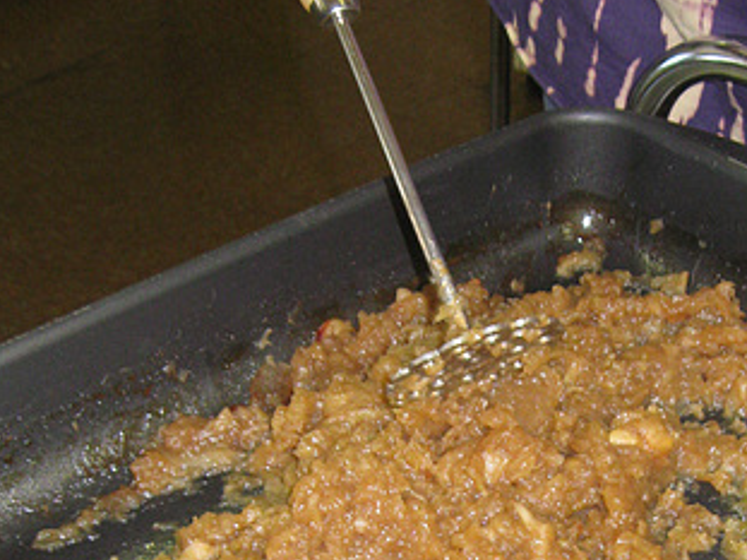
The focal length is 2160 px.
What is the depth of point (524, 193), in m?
0.95
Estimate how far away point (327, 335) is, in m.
0.90
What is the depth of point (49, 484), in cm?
85.2
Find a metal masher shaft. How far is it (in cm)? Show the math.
Pixel: (399, 169)
Edge pixels: (335, 6), (462, 328)
Apparent span = √((462 − 335)² + (328 − 6)²) = 346 px
True span ≈ 13.5 cm
Depth = focal length × true span / apparent span = 2160 × 13.5 / 346 = 84.3 cm
